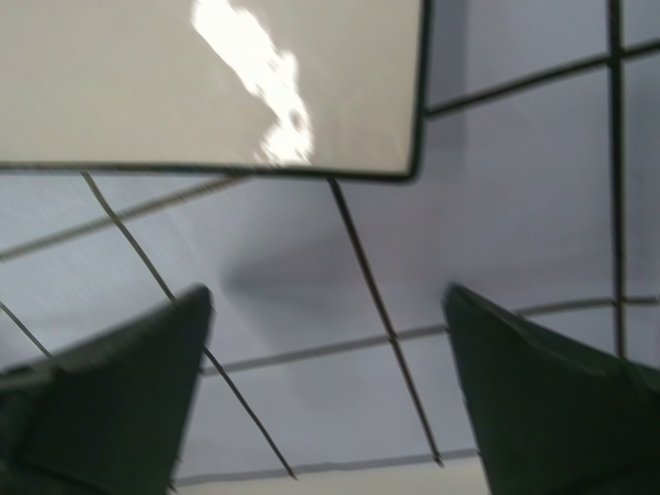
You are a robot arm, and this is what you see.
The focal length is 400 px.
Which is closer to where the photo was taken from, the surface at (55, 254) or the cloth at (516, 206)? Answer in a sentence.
For the surface at (55, 254) versus the cloth at (516, 206), closer to the camera is the cloth at (516, 206).
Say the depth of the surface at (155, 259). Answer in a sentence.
In this image, the depth of the surface at (155, 259) is roughly 16.1 cm.
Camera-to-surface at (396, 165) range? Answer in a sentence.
Looking through the camera, the surface at (396, 165) is about 10.5 cm away.
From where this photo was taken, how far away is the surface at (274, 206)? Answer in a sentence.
In camera coordinates, the surface at (274, 206) has a depth of 14.3 cm.
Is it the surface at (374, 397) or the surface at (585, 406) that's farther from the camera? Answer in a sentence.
Comparing the surface at (585, 406) and the surface at (374, 397), the more distant object is the surface at (374, 397).
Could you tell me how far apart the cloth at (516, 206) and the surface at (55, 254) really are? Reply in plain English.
Straight-line distance, the cloth at (516, 206) to the surface at (55, 254): 17.9 cm.
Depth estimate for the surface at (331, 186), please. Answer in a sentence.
From the viewpoint of this photo, the surface at (331, 186) is 13.7 cm away.
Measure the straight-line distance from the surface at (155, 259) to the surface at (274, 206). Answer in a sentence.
Measured in 3D, the distance from the surface at (155, 259) to the surface at (274, 206) is 5.7 cm.
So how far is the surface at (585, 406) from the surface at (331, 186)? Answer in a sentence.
The straight-line distance between the surface at (585, 406) and the surface at (331, 186) is 9.4 cm.
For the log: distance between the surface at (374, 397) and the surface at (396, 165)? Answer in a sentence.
As the crow flies, the surface at (374, 397) to the surface at (396, 165) is 12.6 cm.
